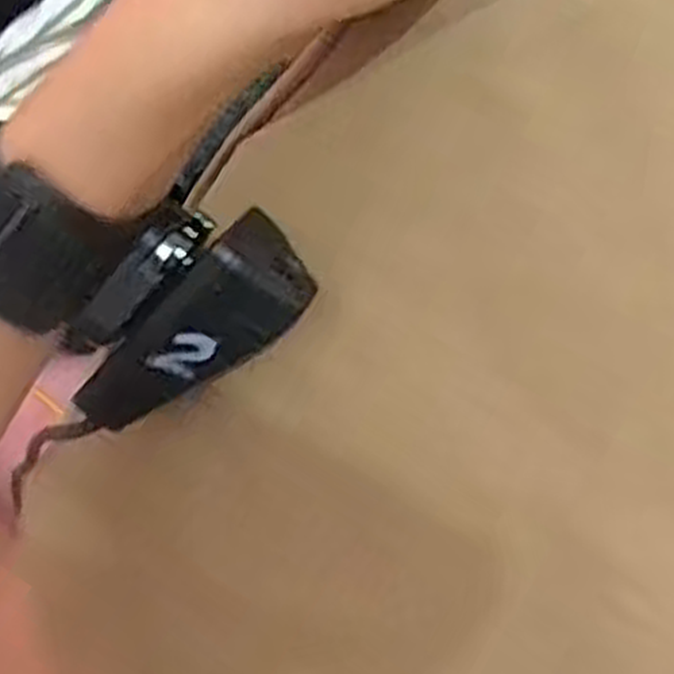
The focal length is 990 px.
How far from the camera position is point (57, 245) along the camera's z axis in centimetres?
23.1

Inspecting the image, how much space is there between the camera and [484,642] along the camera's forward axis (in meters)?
0.27

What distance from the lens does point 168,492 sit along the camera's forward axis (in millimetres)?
304

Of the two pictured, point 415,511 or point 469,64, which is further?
point 415,511

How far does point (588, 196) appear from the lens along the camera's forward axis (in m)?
0.23

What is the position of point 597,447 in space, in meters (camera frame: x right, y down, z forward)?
(0.061, 0.026, 0.250)

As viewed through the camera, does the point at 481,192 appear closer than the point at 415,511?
Yes

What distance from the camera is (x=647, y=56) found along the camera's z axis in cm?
23.1

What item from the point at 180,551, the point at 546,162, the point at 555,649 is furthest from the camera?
the point at 180,551

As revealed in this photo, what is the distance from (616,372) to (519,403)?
24 mm

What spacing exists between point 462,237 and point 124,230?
0.269ft

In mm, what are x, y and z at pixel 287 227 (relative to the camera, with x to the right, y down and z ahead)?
(-14, -29, 264)

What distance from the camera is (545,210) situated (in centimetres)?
23.7

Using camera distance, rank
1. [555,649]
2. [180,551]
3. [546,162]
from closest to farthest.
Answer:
[546,162] → [555,649] → [180,551]

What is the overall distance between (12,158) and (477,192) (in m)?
0.11

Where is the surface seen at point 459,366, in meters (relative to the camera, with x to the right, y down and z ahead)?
(0.030, 0.007, 0.253)

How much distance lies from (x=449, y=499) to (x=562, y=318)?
5.6cm

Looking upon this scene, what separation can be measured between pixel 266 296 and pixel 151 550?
4.18 inches

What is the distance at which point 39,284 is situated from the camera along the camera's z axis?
23.5cm

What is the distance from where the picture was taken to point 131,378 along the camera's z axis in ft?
0.86

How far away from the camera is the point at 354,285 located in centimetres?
25.7

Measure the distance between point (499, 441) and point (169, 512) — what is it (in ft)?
0.36

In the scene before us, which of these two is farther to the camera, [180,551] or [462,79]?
[180,551]
